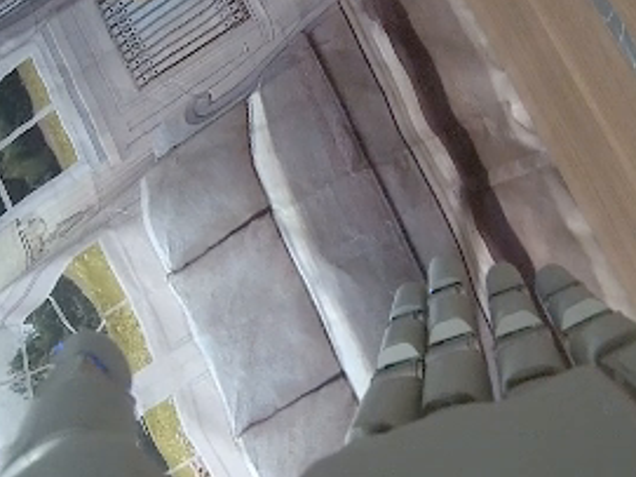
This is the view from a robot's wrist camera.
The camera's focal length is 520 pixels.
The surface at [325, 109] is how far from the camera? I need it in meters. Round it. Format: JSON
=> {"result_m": 0.61}
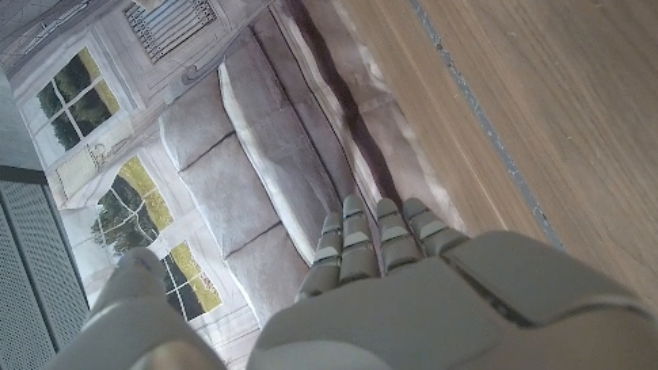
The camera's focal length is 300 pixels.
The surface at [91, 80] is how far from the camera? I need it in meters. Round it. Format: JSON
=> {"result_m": 0.73}
